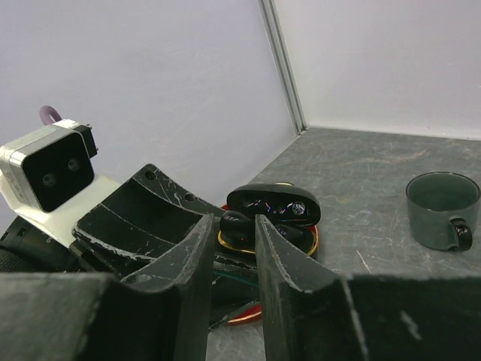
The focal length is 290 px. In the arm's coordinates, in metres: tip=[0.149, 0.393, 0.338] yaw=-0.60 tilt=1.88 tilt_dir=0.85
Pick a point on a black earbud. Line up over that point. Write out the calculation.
Black earbud: pixel (236, 223)
Spot straight below the gripper: (243, 239)
Error right in the picture: about -0.003 m
Error up in the picture: about 0.008 m
Picture right, in the arm's axes = (cos(yaw), sin(yaw)) = (cos(-0.60), sin(-0.60)) = (0.825, -0.565)
Picture up, in the arm's axes = (-sin(yaw), cos(yaw)) = (0.565, 0.825)
Move = error right * picture right + error up * picture up = -0.003 * (0.825, -0.565) + 0.008 * (0.565, 0.825) = (0.002, 0.008) m
Goal = tip + move = (0.149, 0.393) + (0.002, 0.008) = (0.151, 0.401) m
Distance to move = sqrt(0.002^2 + 0.008^2) = 0.008 m
Lined up before moving (within 0.02 m)? 0.008 < 0.02, so yes
